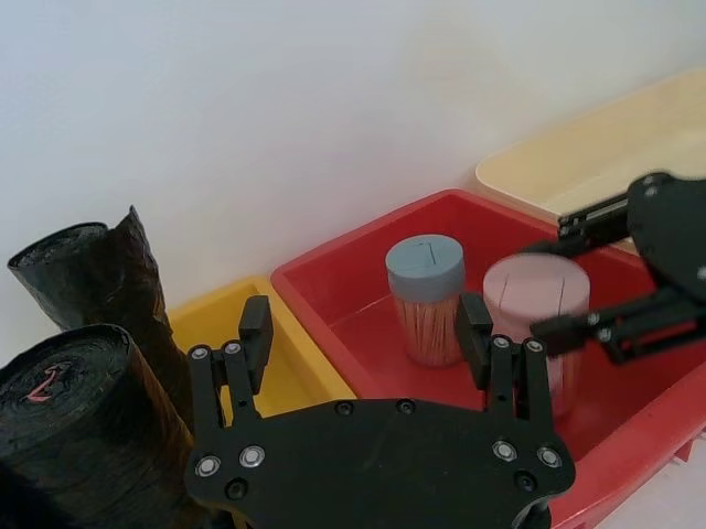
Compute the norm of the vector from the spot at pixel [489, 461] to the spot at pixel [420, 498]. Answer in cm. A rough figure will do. 2 cm
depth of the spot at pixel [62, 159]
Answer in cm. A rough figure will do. 27 cm
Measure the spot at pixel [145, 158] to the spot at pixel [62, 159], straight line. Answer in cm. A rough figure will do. 5 cm
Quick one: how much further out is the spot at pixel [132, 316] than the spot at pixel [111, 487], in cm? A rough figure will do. 12 cm
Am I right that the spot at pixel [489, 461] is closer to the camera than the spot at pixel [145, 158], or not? yes
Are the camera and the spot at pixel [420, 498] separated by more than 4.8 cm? yes
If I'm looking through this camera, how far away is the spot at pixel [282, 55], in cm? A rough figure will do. 30 cm
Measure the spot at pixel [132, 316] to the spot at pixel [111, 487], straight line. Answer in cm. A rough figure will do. 13 cm
